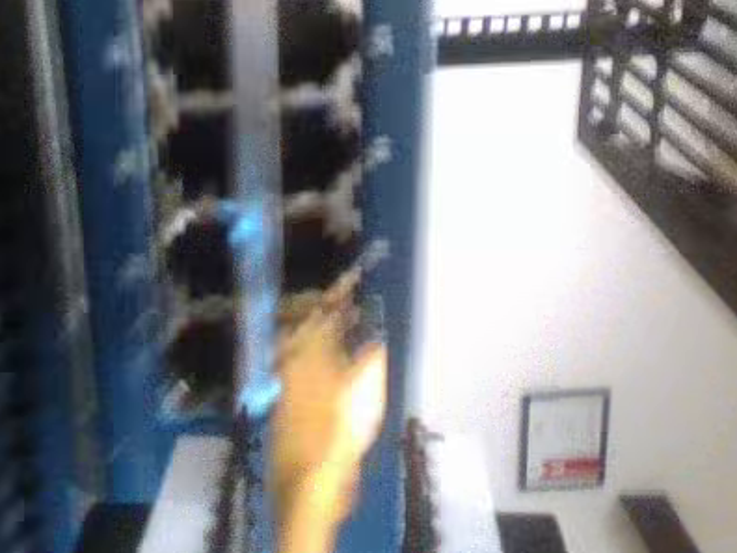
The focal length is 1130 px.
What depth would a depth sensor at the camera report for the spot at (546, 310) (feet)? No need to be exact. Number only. 13
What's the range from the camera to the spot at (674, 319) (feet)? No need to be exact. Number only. 14
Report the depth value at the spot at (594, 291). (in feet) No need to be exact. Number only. 13
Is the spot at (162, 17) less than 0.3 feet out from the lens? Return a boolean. False
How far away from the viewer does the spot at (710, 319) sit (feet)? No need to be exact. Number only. 14
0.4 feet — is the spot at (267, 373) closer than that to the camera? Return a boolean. False
